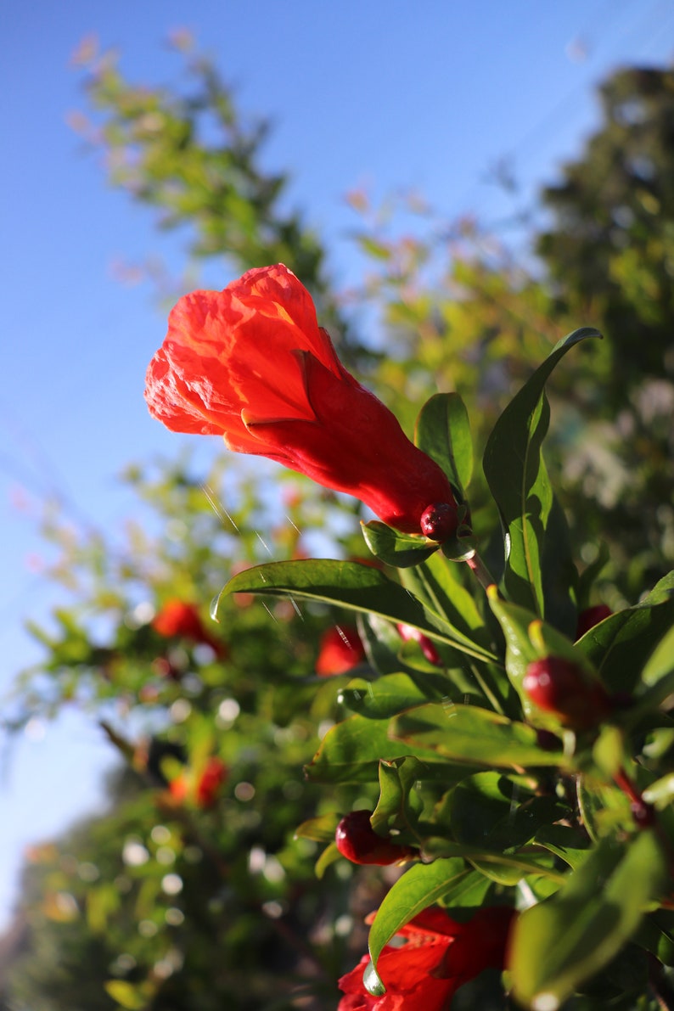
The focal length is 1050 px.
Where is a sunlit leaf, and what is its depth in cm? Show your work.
Pixel: (349, 596)
Edge pixels: (245, 570), (494, 656)
Size in pixels = sqrt((494 - 245)^2 + (656 - 570)^2) = 263 px
True size: about 4.9 cm
Distance from the camera = focal length * true size / size in pixels = 1050 * 4.9 / 263 = 19.6 cm
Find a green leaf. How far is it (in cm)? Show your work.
Pixel: (525, 480)
Edge pixels: (515, 602), (560, 340)
Size in pixels = sqrt((560 - 515)^2 + (602 - 340)^2) = 266 px
True size: about 4.9 cm
Distance from the camera = focal length * true size / size in pixels = 1050 * 4.9 / 266 = 19.3 cm
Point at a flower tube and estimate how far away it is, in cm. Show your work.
Pixel: (288, 395)
Edge pixels: (173, 310), (455, 513)
Size in pixels = sqrt((455 - 173)^2 + (513 - 310)^2) = 347 px
True size: about 6.2 cm
Distance from the camera = focal length * true size / size in pixels = 1050 * 6.2 / 347 = 18.8 cm
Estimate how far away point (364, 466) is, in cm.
18.8
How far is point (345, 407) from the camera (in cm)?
18.6
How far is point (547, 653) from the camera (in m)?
0.143
